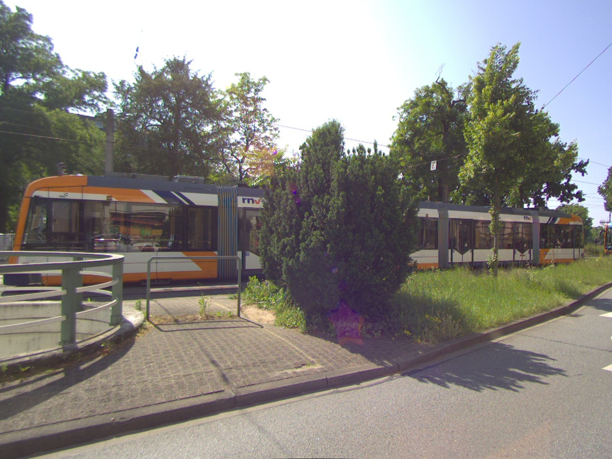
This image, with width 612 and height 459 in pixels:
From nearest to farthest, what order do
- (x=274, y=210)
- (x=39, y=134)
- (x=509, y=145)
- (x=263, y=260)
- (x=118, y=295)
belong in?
(x=118, y=295) < (x=274, y=210) < (x=263, y=260) < (x=509, y=145) < (x=39, y=134)

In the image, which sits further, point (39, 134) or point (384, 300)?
point (39, 134)

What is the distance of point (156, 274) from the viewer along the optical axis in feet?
38.8

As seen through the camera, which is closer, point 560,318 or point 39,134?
point 560,318

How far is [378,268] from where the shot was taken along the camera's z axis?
5.80m

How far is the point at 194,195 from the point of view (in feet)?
40.8

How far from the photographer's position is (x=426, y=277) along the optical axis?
950 cm

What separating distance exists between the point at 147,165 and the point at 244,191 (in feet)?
37.4

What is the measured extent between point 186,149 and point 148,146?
6.79ft

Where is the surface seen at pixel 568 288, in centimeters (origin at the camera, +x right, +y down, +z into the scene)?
(722, 155, 1013)

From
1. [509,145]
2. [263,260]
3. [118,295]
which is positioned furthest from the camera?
[509,145]

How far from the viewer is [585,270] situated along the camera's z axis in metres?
12.9

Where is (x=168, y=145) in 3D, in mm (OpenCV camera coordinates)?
(-8426, -4925, 23317)

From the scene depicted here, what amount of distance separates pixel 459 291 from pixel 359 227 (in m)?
3.04

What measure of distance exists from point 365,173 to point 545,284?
291 inches

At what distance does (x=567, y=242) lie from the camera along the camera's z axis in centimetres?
2384

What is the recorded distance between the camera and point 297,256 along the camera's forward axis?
6.02 metres

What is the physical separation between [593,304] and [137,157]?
21407mm

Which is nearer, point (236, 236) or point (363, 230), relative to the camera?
point (363, 230)

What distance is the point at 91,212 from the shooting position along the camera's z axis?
10997 mm

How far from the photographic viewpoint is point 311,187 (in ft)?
20.7

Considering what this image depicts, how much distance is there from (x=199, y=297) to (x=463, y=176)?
8712 mm

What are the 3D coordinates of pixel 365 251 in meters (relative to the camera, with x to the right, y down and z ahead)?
(0.92, 0.32, 5.72)
